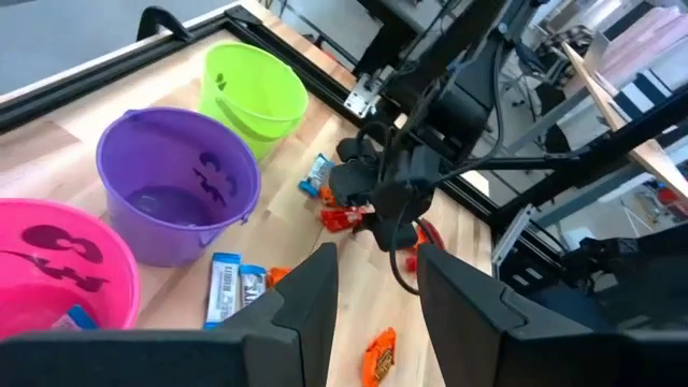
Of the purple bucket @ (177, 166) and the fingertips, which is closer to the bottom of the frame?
The fingertips.
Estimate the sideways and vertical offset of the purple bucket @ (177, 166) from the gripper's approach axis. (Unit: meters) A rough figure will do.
Left 0.21 meters, then down 0.05 meters.
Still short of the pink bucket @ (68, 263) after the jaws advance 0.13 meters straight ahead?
Yes.
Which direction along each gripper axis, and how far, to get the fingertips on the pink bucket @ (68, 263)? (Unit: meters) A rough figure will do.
Left 0.25 meters, then down 0.10 meters, then forward 0.16 meters.
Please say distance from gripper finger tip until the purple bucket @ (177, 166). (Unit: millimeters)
375 millimeters.
